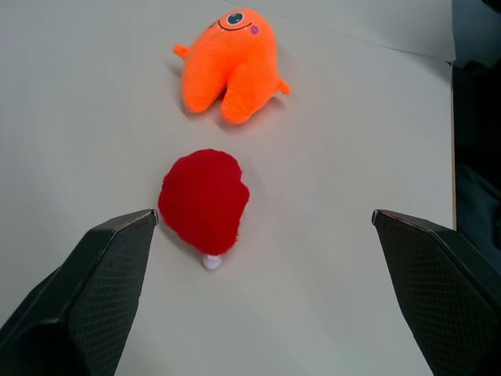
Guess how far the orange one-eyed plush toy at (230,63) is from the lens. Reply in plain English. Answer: The camera sees the orange one-eyed plush toy at (230,63) at a depth of 27 centimetres.
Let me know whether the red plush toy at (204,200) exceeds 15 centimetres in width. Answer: No.
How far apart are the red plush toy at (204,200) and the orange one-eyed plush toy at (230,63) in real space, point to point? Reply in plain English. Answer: The red plush toy at (204,200) and the orange one-eyed plush toy at (230,63) are 13 centimetres apart.
